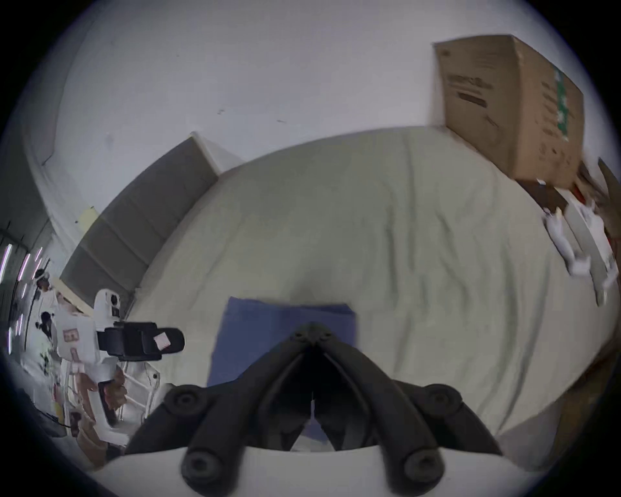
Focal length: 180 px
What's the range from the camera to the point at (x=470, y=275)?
0.236 meters
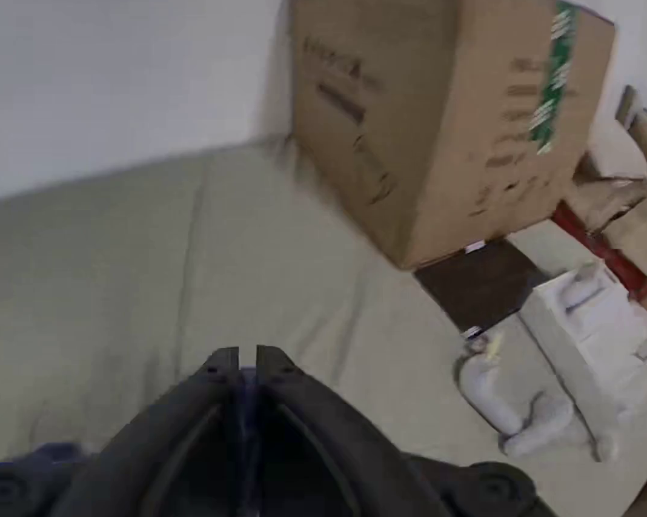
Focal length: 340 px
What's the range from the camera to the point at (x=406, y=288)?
0.632 meters
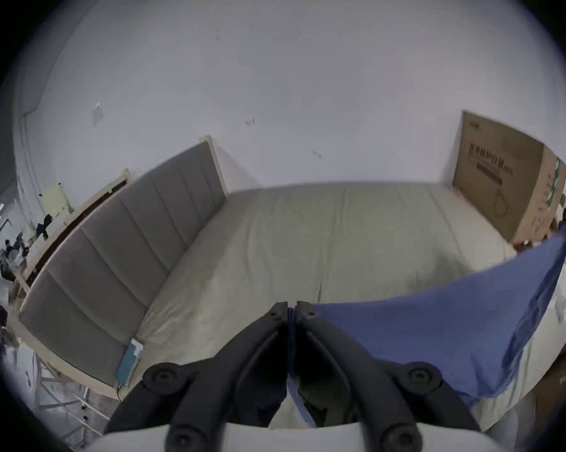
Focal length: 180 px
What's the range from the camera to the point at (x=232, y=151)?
0.984 meters
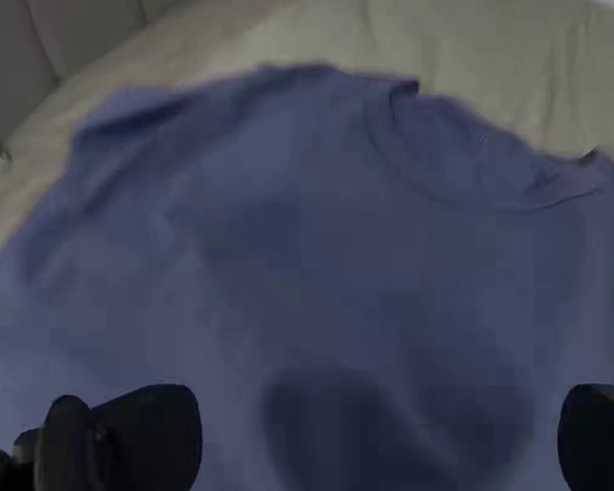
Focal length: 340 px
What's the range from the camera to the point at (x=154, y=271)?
0.171 meters
